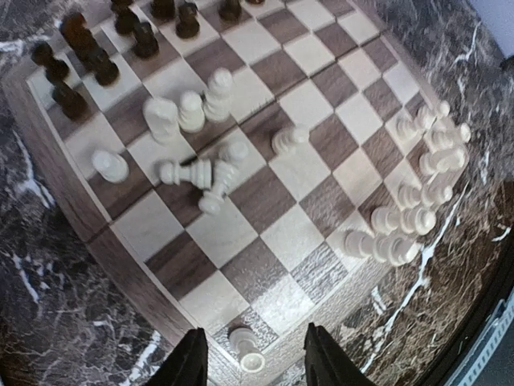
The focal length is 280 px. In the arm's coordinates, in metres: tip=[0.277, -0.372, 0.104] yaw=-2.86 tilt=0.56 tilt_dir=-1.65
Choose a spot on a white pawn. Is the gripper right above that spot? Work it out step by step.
White pawn: at (191, 117)
Where the gripper would land: (232, 298)
Gap right in the picture: about -0.023 m
Gap up in the picture: about 0.099 m
Picture right, in the arm's axes = (cos(yaw), sin(yaw)) = (cos(-2.86), sin(-2.86)) = (-0.961, -0.278)
Picture up, in the arm's axes = (-sin(yaw), cos(yaw)) = (0.278, -0.961)
Move = gap right * picture right + gap up * picture up = -0.023 * (-0.961, -0.278) + 0.099 * (0.278, -0.961) = (0.050, -0.089) m
Target = tip + move = (0.277, -0.372) + (0.050, -0.089) = (0.327, -0.461) m
Distance to move = sqrt(0.050^2 + (-0.089)^2) = 0.102 m
Lined up (within 0.02 m)? 0.102 >= 0.02, so no
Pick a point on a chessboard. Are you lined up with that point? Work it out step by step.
Chessboard: at (263, 265)
Where the gripper would land: (232, 298)
Gap right in the picture: about 0.018 m
Gap up in the picture: about 0.019 m
Picture right, in the arm's axes = (cos(yaw), sin(yaw)) = (cos(-2.86), sin(-2.86)) = (-0.961, -0.278)
Picture up, in the arm's axes = (-sin(yaw), cos(yaw)) = (0.278, -0.961)
Move = gap right * picture right + gap up * picture up = 0.018 * (-0.961, -0.278) + 0.019 * (0.278, -0.961) = (-0.012, -0.023) m
Target = tip + move = (0.277, -0.372) + (-0.012, -0.023) = (0.265, -0.395) m
Distance to move = sqrt((-0.012)^2 + (-0.023)^2) = 0.026 m
Lined up (within 0.02 m)? 0.026 >= 0.02, so no
